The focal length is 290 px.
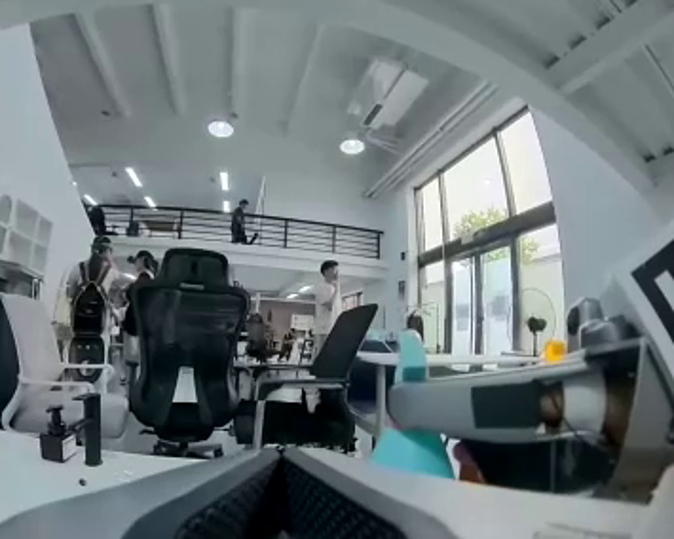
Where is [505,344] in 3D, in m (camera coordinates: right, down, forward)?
(2.675, 1.098, 4.249)

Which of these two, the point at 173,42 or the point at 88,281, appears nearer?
the point at 88,281

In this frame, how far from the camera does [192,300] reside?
107.1 cm

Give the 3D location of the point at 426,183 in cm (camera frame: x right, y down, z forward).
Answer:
(202.2, -193.5, 646.6)

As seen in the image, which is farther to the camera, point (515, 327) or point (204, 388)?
point (515, 327)

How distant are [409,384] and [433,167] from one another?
6.402m

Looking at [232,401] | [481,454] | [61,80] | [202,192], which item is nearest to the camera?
[481,454]

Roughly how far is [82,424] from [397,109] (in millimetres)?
5969

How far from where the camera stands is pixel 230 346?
1176 mm

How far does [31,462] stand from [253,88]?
20.338 feet

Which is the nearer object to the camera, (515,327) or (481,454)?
(481,454)

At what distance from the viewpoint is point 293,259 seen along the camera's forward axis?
19.689ft

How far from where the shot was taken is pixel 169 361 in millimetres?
1047

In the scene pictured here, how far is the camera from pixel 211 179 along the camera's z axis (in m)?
6.477

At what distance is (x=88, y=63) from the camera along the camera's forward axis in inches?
138.67

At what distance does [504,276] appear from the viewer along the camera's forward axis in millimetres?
4507

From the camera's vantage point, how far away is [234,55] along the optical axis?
164.17 inches

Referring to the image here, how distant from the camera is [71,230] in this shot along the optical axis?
109.11 inches

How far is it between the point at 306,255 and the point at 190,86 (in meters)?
4.268

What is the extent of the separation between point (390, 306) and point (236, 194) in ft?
15.174

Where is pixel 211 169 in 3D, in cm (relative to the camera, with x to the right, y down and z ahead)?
(-280.1, -238.8, 608.4)

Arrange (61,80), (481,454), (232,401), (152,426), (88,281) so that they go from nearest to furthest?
(481,454) → (152,426) → (232,401) → (88,281) → (61,80)

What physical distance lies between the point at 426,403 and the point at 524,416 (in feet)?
0.158
